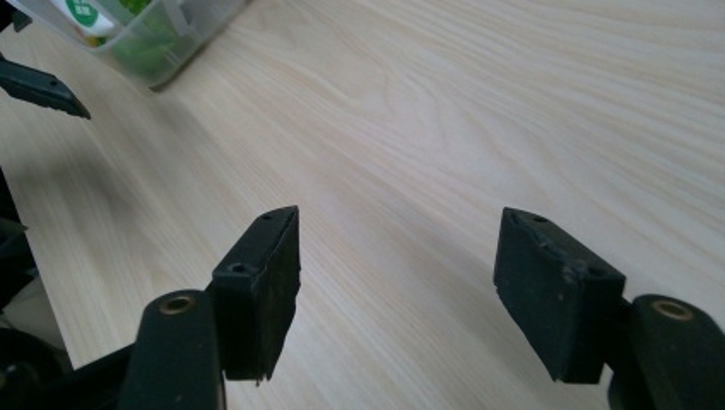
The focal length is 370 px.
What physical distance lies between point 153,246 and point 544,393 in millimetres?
227

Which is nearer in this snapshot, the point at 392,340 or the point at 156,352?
the point at 156,352

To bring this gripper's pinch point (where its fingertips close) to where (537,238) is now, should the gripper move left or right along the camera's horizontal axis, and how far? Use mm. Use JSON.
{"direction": "right", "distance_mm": 31}

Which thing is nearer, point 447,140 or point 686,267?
point 686,267

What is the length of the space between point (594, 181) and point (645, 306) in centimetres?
11.5

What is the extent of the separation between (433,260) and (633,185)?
0.091 m

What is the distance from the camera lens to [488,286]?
0.161 meters

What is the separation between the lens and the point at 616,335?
6.9cm

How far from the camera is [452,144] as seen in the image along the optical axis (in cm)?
19.3

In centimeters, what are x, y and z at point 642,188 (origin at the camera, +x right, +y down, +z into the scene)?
(11.9, -0.7, 15.6)

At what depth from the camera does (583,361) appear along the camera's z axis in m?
0.072

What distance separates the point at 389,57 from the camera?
23.0cm

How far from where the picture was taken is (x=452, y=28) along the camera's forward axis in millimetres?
222

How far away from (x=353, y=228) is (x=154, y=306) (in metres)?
0.131

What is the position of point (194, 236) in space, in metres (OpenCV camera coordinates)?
(-0.102, 0.018, 0.226)

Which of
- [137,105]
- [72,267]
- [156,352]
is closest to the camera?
[156,352]

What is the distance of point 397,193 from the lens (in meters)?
0.193

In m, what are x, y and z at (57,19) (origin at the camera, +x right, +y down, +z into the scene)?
(-0.214, -0.131, 0.259)

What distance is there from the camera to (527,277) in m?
0.087

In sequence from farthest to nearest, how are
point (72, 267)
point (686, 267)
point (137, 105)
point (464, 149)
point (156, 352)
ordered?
point (137, 105) → point (72, 267) → point (464, 149) → point (686, 267) → point (156, 352)

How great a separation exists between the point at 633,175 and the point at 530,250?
110mm

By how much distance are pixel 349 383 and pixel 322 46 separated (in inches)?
8.23

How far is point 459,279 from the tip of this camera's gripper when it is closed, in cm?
6.9

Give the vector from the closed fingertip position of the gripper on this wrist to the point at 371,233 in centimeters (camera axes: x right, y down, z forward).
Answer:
(-0.4, 0.5, 7.6)

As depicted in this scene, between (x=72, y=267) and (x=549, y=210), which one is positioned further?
(x=72, y=267)

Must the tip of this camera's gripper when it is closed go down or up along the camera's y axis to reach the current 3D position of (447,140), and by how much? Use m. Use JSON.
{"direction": "up", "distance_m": 0.043}

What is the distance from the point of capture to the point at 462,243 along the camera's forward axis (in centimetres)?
17.2
